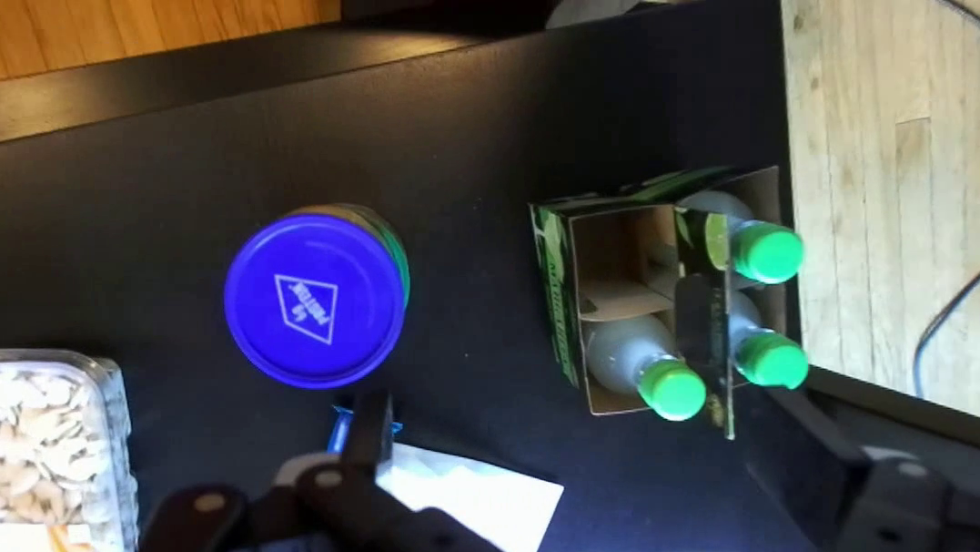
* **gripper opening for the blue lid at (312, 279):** 3.4 inches
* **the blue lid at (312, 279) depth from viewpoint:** 13.0 inches
